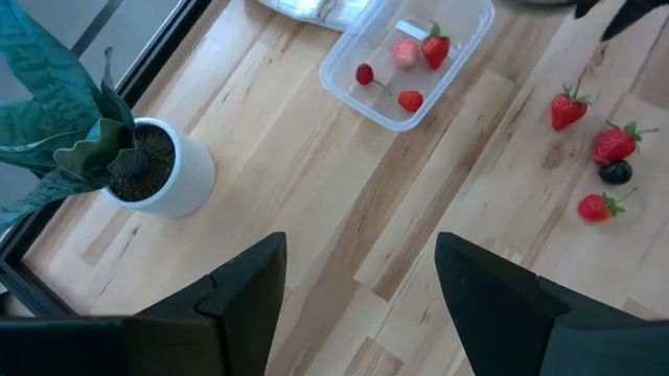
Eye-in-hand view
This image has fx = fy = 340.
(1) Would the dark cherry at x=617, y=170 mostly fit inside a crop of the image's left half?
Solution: No
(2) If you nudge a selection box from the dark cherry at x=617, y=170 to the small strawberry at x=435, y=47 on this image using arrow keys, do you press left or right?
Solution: Left
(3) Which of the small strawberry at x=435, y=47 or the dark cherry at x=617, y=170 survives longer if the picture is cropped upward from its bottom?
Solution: The small strawberry
